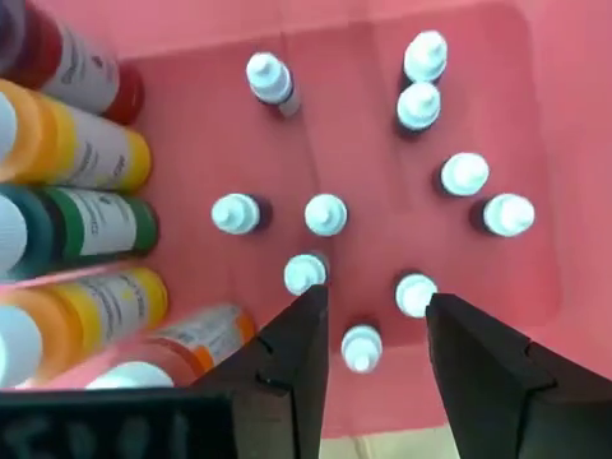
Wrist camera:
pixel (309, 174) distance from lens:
8.4 inches
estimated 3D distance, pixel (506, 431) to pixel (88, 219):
6.5 inches
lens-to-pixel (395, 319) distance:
8.2 inches
